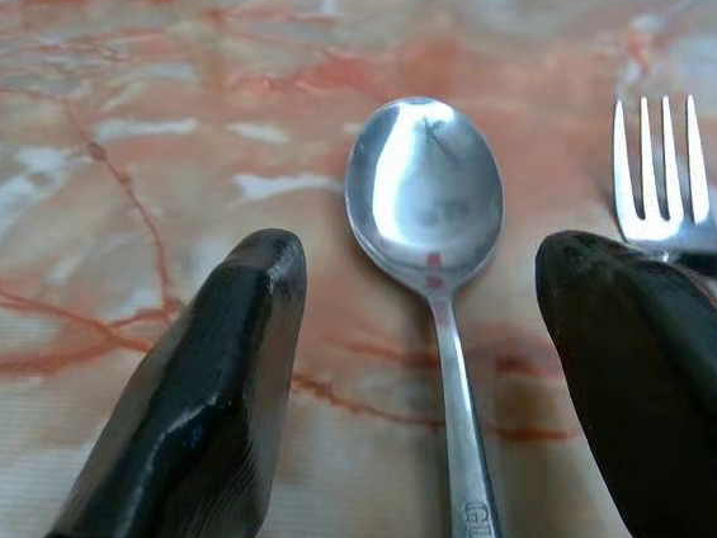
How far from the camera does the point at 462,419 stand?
95mm

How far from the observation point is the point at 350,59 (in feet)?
0.652

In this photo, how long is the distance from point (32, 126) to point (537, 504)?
19.8 centimetres

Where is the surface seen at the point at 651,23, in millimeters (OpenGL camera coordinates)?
(118, 99, -206)

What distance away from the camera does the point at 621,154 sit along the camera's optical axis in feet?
0.480

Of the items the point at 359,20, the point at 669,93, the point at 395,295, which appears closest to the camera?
the point at 395,295

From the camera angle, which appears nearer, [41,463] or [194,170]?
[41,463]

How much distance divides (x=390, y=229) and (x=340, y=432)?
5.7cm

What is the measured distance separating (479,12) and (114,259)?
0.604ft

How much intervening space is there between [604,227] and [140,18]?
228 mm

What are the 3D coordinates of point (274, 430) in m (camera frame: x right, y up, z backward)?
(-0.013, -0.026, -0.080)

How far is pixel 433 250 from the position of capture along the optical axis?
13.1 cm

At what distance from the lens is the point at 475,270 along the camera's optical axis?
0.122 m

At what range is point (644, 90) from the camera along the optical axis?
17.3cm

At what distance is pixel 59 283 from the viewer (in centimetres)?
12.7

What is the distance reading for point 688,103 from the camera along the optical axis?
15.9 cm

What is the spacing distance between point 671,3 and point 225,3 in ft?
0.661

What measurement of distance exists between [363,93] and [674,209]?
0.105m

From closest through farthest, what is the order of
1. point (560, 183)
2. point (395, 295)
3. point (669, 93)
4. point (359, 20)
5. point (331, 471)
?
point (331, 471)
point (395, 295)
point (560, 183)
point (669, 93)
point (359, 20)

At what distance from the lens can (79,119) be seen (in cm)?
18.0

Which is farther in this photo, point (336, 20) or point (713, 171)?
point (336, 20)

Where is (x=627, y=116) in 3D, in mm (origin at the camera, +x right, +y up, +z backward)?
(86, 49, -163)

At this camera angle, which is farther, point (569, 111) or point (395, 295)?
point (569, 111)
